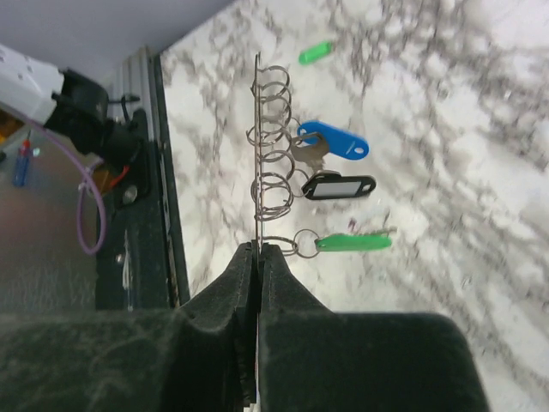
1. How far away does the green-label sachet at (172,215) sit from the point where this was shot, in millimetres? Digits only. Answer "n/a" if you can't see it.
n/a
2. Can you see a green key? Yes or no?
Yes
